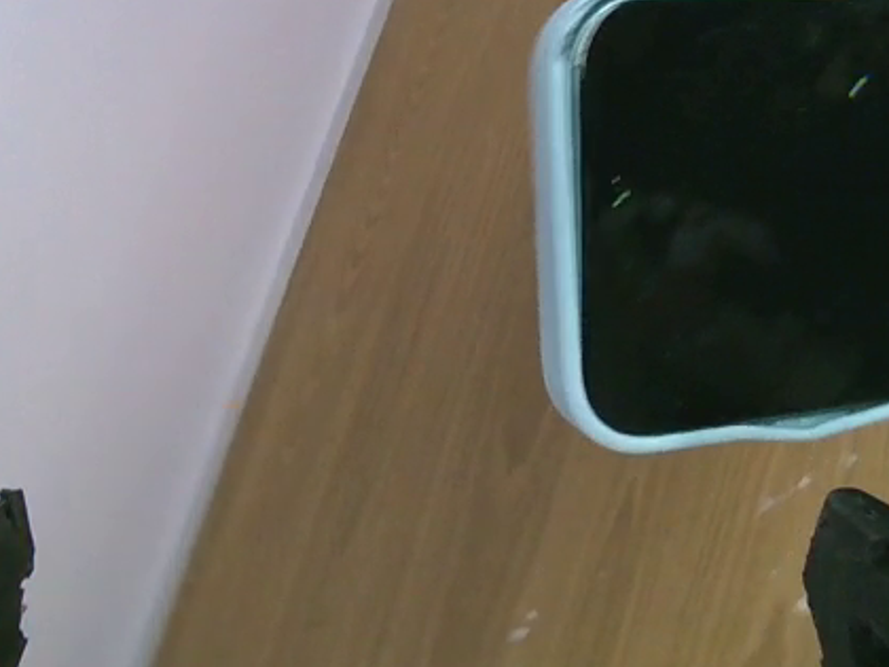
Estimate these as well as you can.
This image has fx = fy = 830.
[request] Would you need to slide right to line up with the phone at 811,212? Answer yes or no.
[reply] Yes
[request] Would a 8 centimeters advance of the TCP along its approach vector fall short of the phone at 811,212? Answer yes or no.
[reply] No
